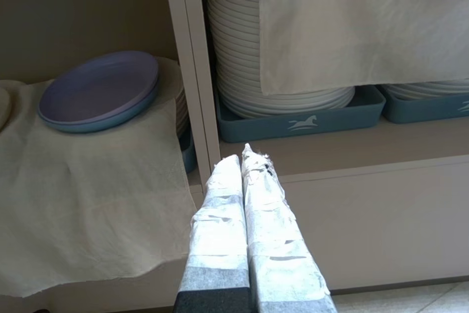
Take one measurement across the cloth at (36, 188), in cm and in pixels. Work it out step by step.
Physical size: about 34.4 cm
Edge pixels: (23, 86), (49, 287)
Apparent size = sqrt((49 - 23)^2 + (287 - 86)^2) = 203 px
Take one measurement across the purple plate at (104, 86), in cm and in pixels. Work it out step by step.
Physical size: about 18.9 cm
Edge pixels: (38, 109), (157, 69)
Apparent size = sqrt((157 - 38)^2 + (109 - 69)^2) = 126 px
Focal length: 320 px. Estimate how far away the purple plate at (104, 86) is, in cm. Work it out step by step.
Depth = focal length * physical size / apparent size = 320 * 18.9 / 126 = 48.0 cm
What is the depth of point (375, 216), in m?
0.509
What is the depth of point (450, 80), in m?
0.457
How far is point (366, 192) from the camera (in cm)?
46.9
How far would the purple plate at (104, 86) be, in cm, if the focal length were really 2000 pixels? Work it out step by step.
Depth = focal length * physical size / apparent size = 2000 * 18.9 / 126 = 300.0 cm
